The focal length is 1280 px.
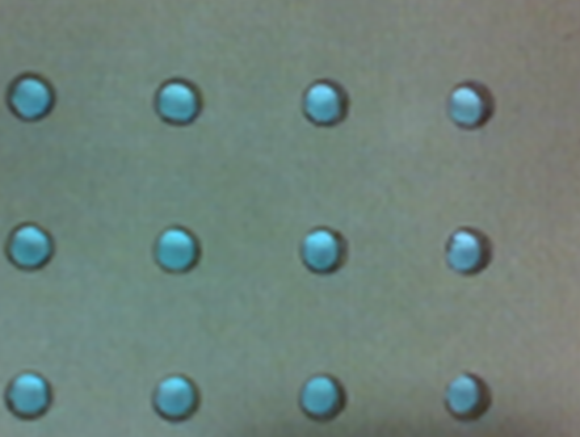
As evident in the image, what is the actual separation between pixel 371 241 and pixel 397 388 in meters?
0.03

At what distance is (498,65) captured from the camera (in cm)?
23.1

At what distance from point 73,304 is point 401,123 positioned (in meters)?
0.07

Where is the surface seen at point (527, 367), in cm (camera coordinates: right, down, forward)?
(4.1, 2.6, 23.0)

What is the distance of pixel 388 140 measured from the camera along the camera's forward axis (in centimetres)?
22.7

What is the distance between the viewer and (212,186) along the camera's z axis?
0.22 m

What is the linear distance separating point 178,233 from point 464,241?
51mm

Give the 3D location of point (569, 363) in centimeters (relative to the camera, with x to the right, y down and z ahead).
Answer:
(4.8, 2.5, 23.1)

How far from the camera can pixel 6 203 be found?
0.21m

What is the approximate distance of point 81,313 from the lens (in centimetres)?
21.6

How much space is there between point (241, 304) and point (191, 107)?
3.5 cm

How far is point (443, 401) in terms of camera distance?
0.23 metres

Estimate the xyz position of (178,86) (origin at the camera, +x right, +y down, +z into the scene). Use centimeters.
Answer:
(-1.9, -2.3, 22.3)

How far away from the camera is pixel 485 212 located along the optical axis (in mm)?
230

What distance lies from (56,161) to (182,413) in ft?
0.16

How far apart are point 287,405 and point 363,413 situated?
1.3 centimetres

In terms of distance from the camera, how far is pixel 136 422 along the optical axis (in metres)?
0.22

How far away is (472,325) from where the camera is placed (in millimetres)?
228
